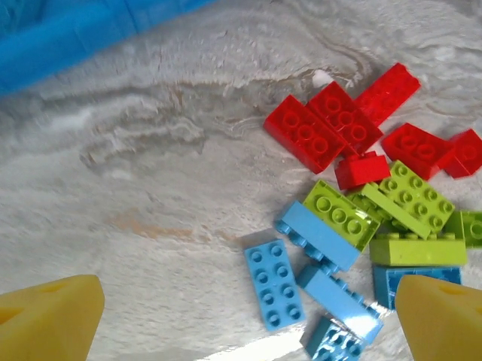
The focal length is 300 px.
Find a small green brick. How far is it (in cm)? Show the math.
Position in the image: (332, 207)
Edges: (310, 192), (371, 238)
Span in the image = sqrt((371 - 310)^2 + (238 - 192)^2) = 76 px
Physical span: about 6.3 cm
Depth = focal length * physical span / span in the image = 300 * 6.3 / 76 = 24.9 cm
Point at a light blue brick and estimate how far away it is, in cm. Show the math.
Position in the image: (330, 292)
Edges: (331, 313), (350, 291)
Span in the image = sqrt((350 - 331)^2 + (313 - 291)^2) = 29 px
Physical span: about 2.1 cm
Depth = focal length * physical span / span in the image = 300 * 2.1 / 29 = 21.7 cm
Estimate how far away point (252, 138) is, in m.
0.263
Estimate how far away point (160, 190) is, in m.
0.249
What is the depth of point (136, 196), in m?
0.246
